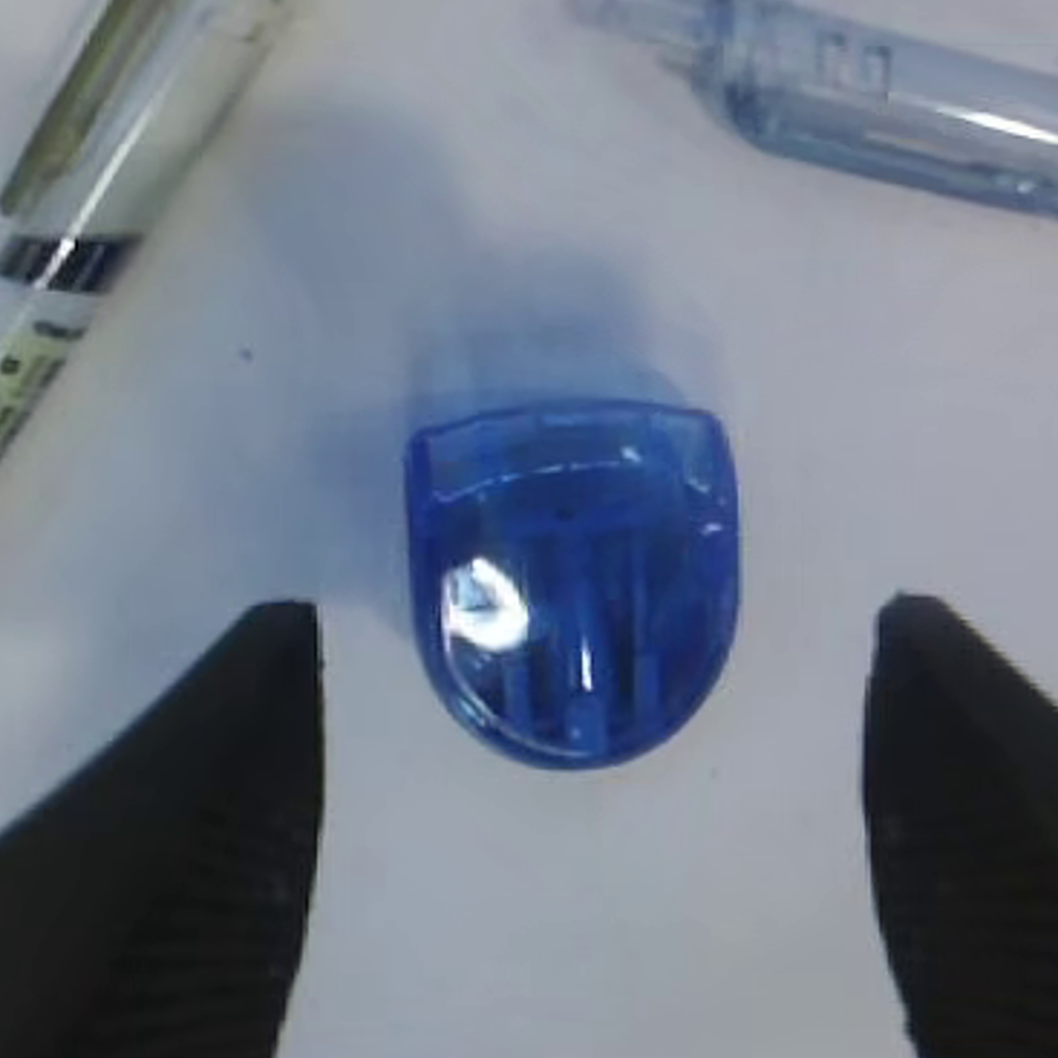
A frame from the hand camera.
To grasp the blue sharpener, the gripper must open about 3.6 cm.
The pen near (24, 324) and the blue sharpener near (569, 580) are 6.2 cm apart.
